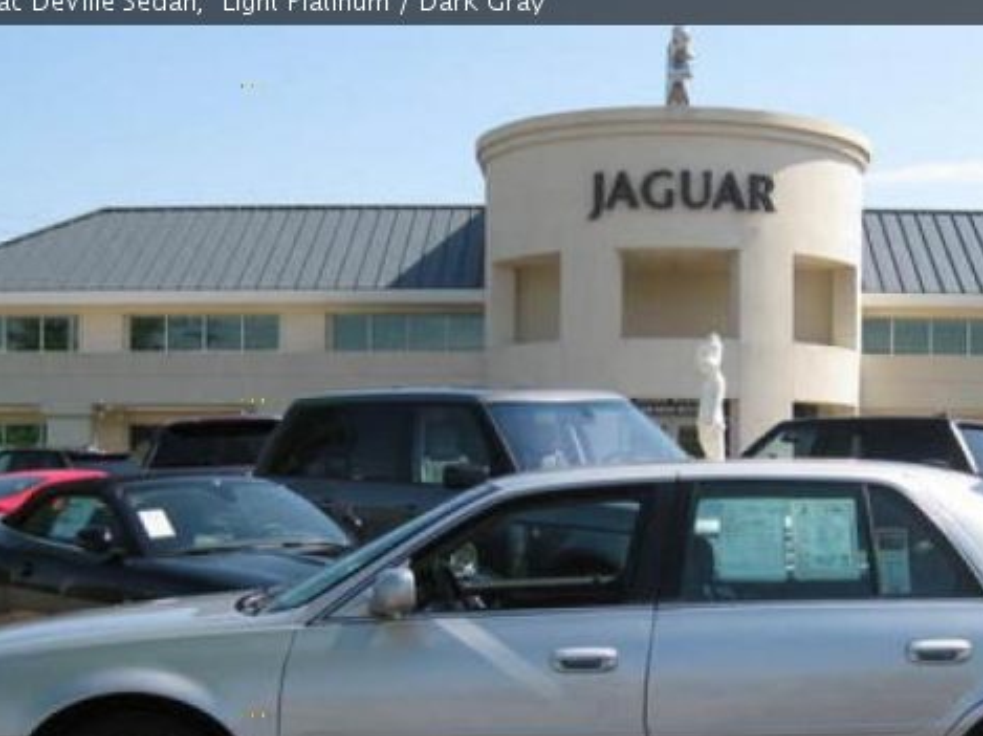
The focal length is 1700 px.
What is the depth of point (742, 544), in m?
5.80
